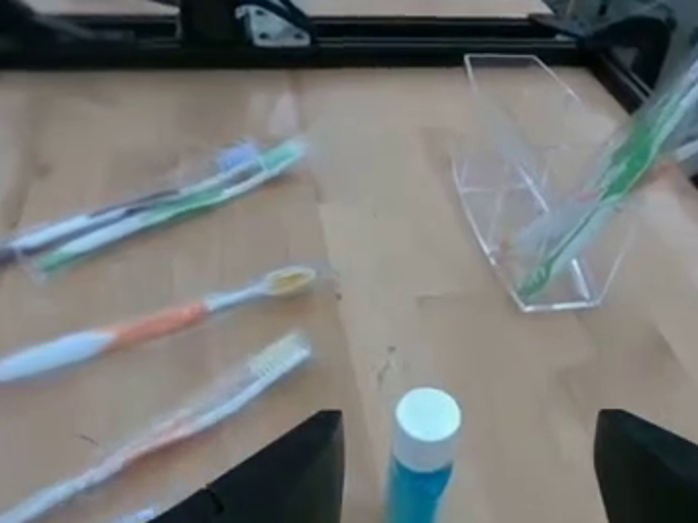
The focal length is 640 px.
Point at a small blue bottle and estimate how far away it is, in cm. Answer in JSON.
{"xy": [429, 413], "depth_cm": 21.6}
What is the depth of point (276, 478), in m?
0.077
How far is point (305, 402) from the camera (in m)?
0.323
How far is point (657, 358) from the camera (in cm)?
36.9
